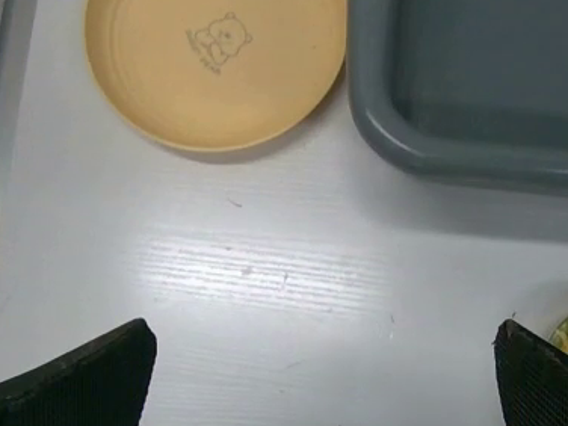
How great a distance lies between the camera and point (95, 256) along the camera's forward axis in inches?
17.81

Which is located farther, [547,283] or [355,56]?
[547,283]

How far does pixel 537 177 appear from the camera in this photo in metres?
0.294

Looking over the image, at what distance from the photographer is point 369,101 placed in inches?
12.03

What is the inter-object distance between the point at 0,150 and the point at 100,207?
0.299 feet

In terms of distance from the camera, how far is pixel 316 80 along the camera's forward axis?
1.483 feet

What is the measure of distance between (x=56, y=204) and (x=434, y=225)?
28.2 cm

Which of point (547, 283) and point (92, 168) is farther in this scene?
point (92, 168)

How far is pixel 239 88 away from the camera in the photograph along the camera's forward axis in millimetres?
462

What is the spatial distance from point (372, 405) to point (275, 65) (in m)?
0.262

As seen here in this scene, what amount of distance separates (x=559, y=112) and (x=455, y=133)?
0.081 m

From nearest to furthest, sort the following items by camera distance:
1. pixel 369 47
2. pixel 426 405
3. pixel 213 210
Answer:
pixel 369 47 → pixel 426 405 → pixel 213 210

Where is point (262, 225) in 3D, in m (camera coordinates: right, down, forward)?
(-0.015, 0.010, 0.444)

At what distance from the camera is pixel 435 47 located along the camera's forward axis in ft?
1.495

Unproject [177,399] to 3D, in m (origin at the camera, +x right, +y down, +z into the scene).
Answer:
(-0.076, 0.134, 0.426)

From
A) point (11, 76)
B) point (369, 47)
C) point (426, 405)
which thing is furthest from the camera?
point (11, 76)

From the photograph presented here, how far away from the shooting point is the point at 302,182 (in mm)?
447

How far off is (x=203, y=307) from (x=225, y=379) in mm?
55

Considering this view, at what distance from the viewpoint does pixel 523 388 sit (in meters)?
0.116

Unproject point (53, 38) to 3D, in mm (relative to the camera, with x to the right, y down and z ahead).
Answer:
(-176, -134, 488)

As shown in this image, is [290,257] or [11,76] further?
[11,76]

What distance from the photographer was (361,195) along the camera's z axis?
17.33 inches

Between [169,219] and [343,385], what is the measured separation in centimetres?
17.7
